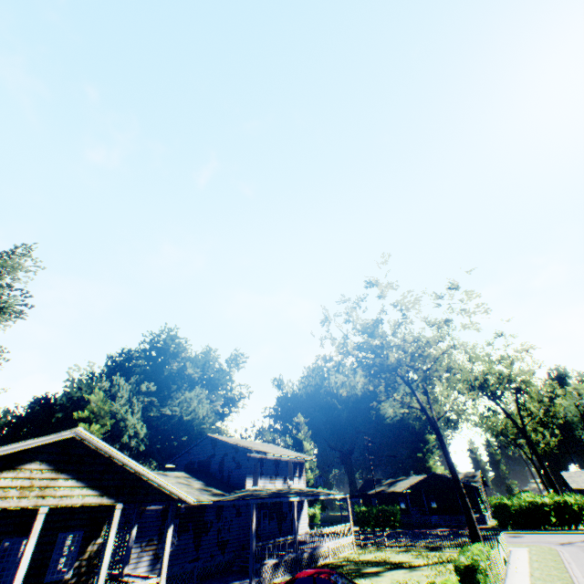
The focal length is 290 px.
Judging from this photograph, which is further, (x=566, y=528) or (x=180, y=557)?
(x=566, y=528)

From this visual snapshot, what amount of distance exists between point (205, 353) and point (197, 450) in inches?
1032

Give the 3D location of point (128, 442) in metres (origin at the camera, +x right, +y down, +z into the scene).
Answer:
(-20.37, 18.67, 36.31)

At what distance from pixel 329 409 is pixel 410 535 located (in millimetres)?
49055

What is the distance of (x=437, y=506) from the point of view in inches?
1906

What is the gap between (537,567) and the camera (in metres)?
18.1

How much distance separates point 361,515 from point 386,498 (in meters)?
12.2

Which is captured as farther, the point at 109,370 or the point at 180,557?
the point at 109,370

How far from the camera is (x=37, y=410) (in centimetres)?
3847

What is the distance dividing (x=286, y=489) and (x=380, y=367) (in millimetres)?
14810

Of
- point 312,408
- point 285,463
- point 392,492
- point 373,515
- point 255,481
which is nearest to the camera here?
point 255,481

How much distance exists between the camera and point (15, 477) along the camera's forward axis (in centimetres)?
900

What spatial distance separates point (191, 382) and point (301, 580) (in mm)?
41969

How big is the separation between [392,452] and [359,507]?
107ft

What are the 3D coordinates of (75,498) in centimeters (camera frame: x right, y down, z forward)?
(-743, 709, 1002)

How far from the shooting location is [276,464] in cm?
3006

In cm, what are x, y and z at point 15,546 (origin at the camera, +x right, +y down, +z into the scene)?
(-1673, 1541, 1770)

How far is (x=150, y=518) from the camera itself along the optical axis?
1853 cm

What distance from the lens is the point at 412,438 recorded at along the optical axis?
7194 centimetres

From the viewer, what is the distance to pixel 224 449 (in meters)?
29.0

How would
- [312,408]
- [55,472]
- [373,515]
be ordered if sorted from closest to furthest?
[55,472], [373,515], [312,408]

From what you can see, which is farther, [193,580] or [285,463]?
[285,463]

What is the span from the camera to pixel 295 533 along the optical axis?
21891 millimetres
